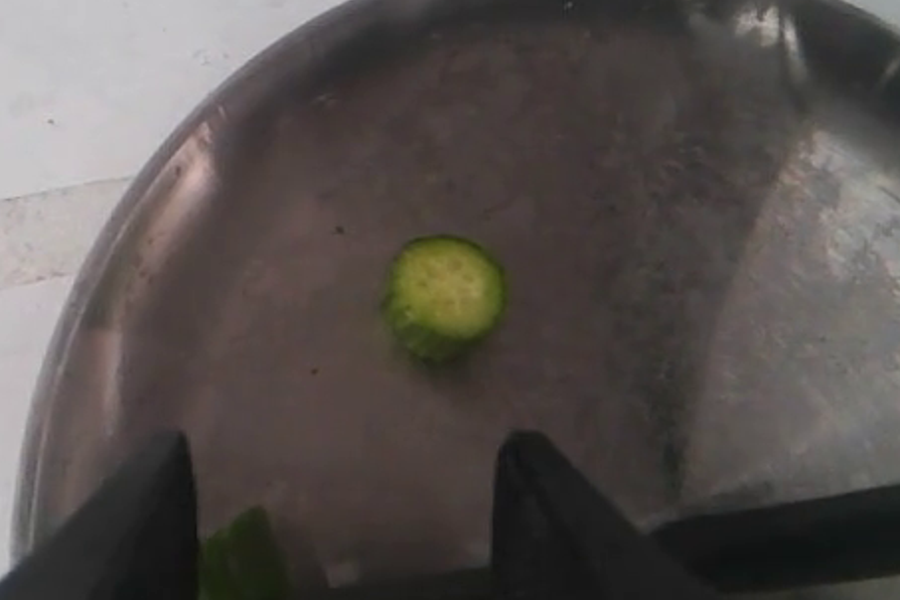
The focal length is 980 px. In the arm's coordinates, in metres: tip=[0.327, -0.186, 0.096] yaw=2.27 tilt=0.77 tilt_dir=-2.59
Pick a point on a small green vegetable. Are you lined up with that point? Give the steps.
Small green vegetable: pixel (241, 561)
Spot straight below the gripper: (290, 559)
Offset right in the image ≈ -0.009 m
Offset up in the image ≈ 0.000 m
Image right, in the arm's axes = (cos(yaw), sin(yaw)) = (cos(2.27), sin(2.27)) = (-0.644, 0.765)
Image up, in the arm's axes = (-sin(yaw), cos(yaw)) = (-0.765, -0.644)
Move = offset right · image right + offset up · image up = -0.009 · (-0.644, 0.765) + 0.000 · (-0.765, -0.644) = (0.006, -0.007) m
Target = tip + move = (0.327, -0.186) + (0.006, -0.007) = (0.333, -0.193) m
Distance to move = √(0.006² + (-0.007)²) = 0.009 m
Lined up (within 0.02 m)? 0.009 < 0.02, so yes
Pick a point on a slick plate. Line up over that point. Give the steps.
Slick plate: pixel (100, 386)
Spot straight below the gripper: (290, 559)
Offset right in the image ≈ -0.038 m
Offset up in the image ≈ 0.032 m
Image right, in the arm's axes = (cos(yaw), sin(yaw)) = (cos(2.27), sin(2.27)) = (-0.644, 0.765)
Image up, in the arm's axes = (-sin(yaw), cos(yaw)) = (-0.765, -0.644)
Move = offset right · image right + offset up · image up = -0.038 · (-0.644, 0.765) + 0.032 · (-0.765, -0.644) = (0.000, -0.050) m
Target = tip + move = (0.327, -0.186) + (0.000, -0.050) = (0.327, -0.236) m
Distance to move = √(0.000² + (-0.050)²) = 0.050 m
Already lined up (within 0.02 m)? 0.050 ≥ 0.02, so no
